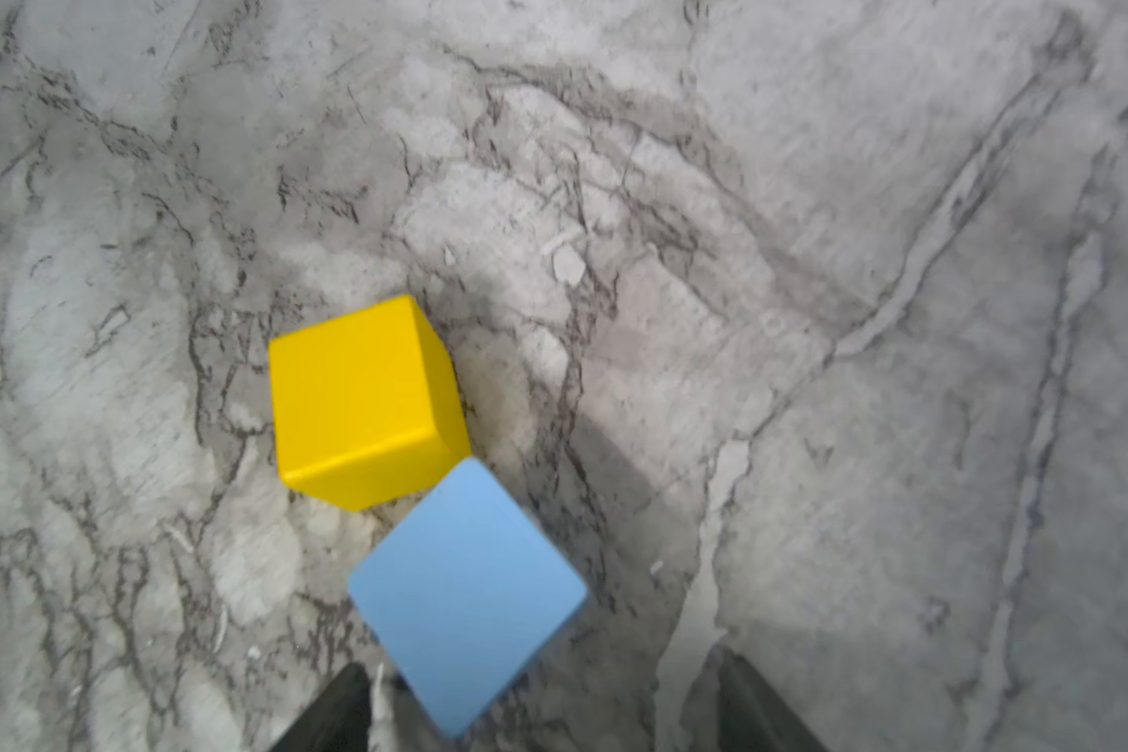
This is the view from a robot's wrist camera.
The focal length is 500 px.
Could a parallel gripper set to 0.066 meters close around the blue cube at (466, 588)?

Yes.

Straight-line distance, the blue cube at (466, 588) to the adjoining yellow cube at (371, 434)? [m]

roughly 0.032 meters

